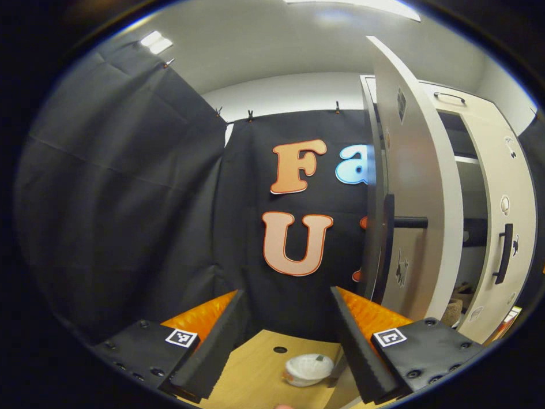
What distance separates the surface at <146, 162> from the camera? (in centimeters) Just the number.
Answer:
54.5
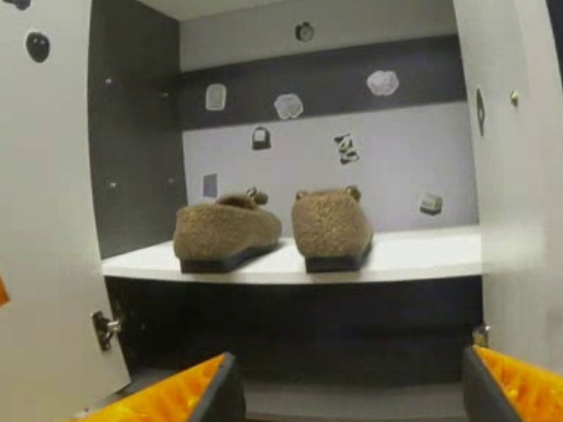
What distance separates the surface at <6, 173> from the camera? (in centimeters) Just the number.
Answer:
44.4
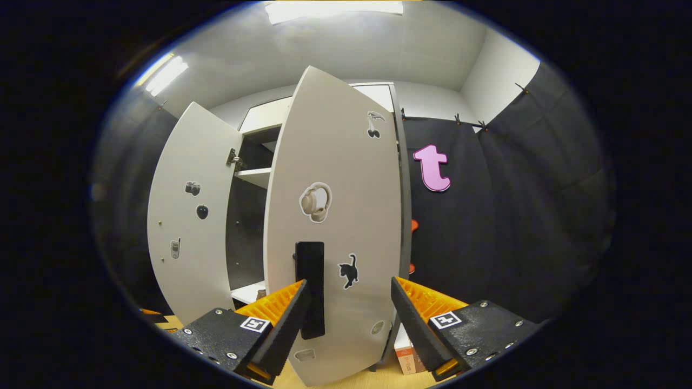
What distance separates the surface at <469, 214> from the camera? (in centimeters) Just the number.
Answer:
63.6
